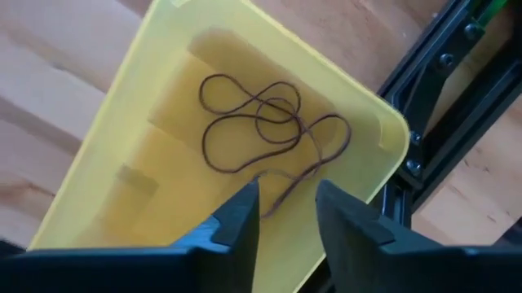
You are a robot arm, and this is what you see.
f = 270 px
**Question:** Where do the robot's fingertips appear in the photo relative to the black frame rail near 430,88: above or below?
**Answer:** Below.

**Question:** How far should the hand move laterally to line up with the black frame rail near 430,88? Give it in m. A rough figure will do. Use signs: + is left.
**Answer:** -0.09

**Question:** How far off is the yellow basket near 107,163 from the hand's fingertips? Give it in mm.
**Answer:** 136

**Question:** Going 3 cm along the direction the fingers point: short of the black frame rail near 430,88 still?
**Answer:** Yep.

